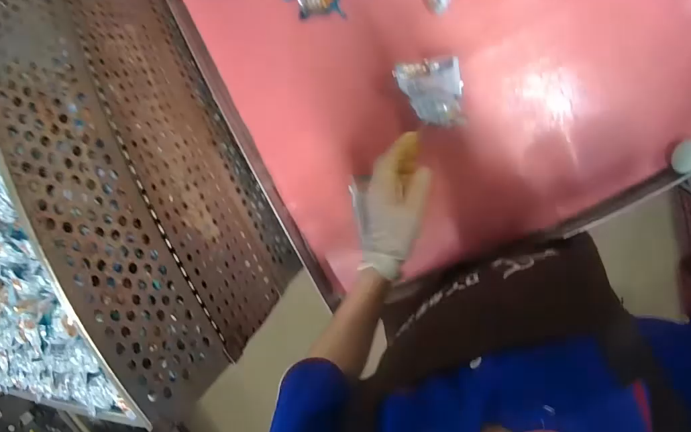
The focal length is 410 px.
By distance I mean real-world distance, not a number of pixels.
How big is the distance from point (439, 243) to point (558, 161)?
228mm

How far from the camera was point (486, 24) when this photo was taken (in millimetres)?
512

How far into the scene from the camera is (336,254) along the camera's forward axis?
2.308ft

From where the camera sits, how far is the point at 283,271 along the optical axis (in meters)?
0.687

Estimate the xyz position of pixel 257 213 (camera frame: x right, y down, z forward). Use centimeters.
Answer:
(-14.5, -0.4, 67.8)

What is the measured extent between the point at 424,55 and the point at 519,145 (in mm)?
190

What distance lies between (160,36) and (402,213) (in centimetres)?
47.2

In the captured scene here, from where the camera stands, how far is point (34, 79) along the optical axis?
351 mm

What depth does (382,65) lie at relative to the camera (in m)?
0.573

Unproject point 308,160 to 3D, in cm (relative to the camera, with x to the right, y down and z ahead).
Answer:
(-6.0, -9.0, 66.7)

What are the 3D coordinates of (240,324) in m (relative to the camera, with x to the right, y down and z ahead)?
(-0.144, 0.153, 0.550)

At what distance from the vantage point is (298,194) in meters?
0.689

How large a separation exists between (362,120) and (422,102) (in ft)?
0.370

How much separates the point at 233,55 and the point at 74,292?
0.448 metres

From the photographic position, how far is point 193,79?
0.627 m

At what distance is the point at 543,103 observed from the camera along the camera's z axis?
52.7 cm

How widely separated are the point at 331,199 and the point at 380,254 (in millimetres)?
234

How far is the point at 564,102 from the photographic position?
51.8 centimetres
